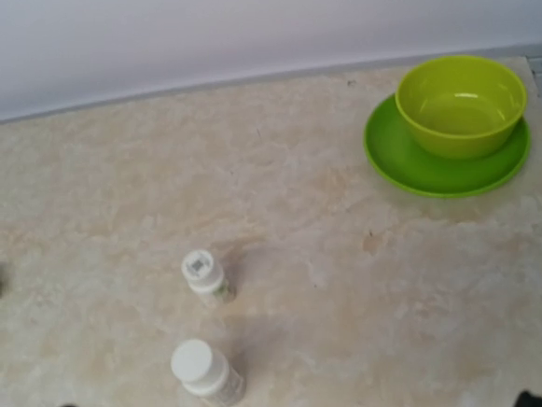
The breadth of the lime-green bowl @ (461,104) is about 4 in.
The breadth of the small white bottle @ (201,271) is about 1 in.
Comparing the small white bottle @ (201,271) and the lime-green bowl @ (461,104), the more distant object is the lime-green bowl.
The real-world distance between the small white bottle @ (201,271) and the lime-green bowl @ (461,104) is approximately 11 in.
